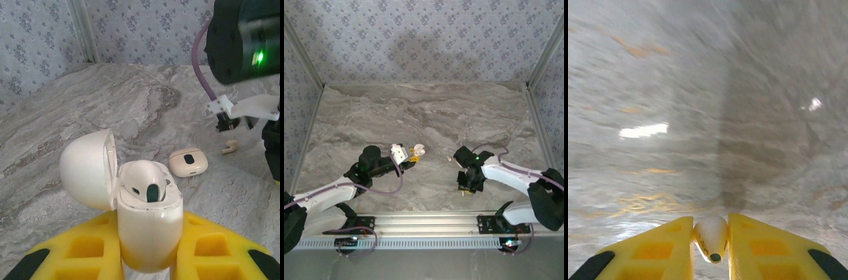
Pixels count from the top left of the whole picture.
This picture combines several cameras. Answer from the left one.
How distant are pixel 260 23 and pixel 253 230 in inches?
8.29

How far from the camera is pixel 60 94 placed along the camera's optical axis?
2.020 feet

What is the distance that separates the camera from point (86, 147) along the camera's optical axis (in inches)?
2.84

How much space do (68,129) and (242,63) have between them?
38.5 cm

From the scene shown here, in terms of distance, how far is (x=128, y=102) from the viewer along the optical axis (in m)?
0.522

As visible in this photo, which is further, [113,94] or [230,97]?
[113,94]

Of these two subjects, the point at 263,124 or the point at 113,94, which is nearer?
the point at 263,124

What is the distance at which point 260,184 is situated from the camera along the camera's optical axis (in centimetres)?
29.7

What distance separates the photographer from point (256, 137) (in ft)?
1.213

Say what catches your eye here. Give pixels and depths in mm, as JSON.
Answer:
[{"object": "open charging case", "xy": [147, 219], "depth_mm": 61}]

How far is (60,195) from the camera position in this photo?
0.338m

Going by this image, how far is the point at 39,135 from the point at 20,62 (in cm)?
28.1

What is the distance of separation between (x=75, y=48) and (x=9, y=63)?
0.858 feet

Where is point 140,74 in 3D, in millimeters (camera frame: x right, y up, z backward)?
(1, 183, -638)

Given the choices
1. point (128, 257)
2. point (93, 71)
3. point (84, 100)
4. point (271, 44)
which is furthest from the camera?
point (93, 71)

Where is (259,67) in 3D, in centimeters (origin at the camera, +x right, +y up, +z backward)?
(8.9, 5.4, -16.7)

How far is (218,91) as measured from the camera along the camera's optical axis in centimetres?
50.1

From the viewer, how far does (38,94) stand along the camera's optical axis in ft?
2.098
